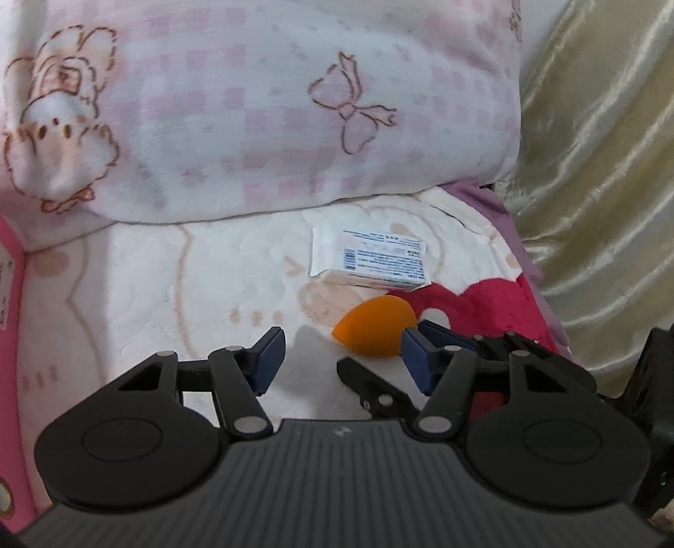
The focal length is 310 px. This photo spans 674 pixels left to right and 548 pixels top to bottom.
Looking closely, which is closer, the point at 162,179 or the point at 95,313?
the point at 95,313

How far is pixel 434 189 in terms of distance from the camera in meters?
0.31

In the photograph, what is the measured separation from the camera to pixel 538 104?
503 mm

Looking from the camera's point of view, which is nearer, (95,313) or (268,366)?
(268,366)

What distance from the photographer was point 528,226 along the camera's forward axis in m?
0.62

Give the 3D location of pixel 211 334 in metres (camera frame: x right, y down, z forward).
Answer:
(-0.077, 0.045, 0.175)

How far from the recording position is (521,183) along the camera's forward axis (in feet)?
1.96

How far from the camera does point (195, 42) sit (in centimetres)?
14.6

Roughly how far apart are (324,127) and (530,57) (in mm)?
580

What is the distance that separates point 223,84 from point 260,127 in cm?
3.9

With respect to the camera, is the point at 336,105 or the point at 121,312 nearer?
the point at 121,312

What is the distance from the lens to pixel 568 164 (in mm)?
494

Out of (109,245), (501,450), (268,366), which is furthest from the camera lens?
(109,245)

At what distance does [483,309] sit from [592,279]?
380 millimetres

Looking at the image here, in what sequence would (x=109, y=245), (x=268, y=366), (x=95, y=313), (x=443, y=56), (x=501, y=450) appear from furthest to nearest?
(x=443, y=56) → (x=109, y=245) → (x=95, y=313) → (x=268, y=366) → (x=501, y=450)

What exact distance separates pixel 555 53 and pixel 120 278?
0.78 m

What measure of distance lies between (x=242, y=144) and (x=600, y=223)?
2.011 feet

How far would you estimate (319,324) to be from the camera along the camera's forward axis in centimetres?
20.3

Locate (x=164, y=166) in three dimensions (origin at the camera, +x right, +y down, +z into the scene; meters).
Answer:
(-0.114, -0.061, 0.176)

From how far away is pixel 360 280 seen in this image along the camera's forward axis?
21.9 centimetres

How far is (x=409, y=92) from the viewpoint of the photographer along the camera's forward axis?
0.708 feet

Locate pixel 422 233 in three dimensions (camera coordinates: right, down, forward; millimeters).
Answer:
(75, -24, 279)

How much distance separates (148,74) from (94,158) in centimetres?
6.2
